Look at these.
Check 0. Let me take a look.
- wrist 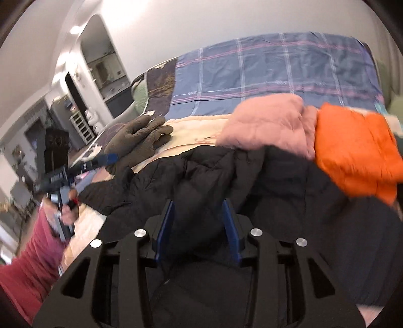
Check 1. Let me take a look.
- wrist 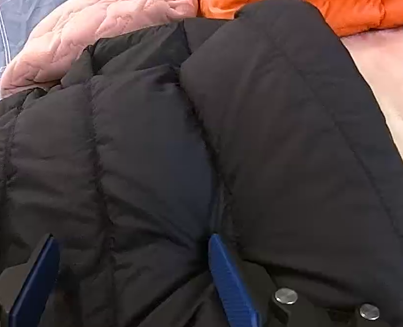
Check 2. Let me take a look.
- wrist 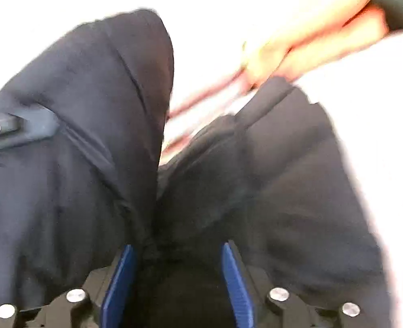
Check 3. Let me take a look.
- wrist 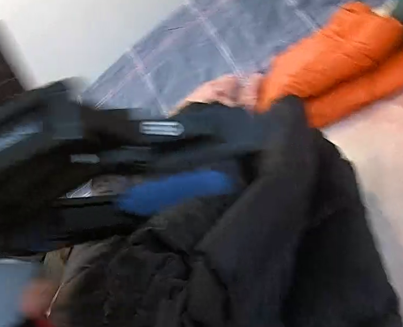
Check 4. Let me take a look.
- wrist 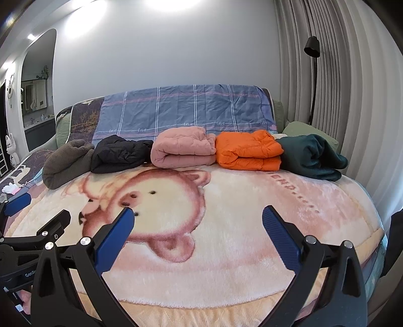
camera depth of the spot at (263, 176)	41.8 cm.
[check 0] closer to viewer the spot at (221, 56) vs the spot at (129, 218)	The spot at (129, 218).
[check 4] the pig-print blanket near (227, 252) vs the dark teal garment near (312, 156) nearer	The pig-print blanket.
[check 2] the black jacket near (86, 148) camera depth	12.5 cm.
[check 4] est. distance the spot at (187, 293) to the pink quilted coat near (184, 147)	38.5 cm.
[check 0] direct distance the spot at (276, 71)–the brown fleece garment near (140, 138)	81.9 cm.
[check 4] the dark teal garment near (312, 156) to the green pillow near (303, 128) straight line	75.7 cm.
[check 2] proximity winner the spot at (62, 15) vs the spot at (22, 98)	The spot at (22, 98).
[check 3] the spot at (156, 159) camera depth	11.1 cm.
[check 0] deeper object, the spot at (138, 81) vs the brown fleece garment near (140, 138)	The spot at (138, 81).
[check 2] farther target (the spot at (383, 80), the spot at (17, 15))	The spot at (17, 15).
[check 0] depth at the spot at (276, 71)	70.9 cm.
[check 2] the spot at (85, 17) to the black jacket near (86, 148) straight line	140.3 cm.
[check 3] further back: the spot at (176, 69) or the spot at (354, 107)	The spot at (176, 69).
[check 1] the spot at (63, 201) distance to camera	12.3 cm.
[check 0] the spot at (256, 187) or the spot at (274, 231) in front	The spot at (274, 231).
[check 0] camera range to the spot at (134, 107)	148.3 cm.
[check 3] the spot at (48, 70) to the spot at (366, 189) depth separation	118.7 cm.
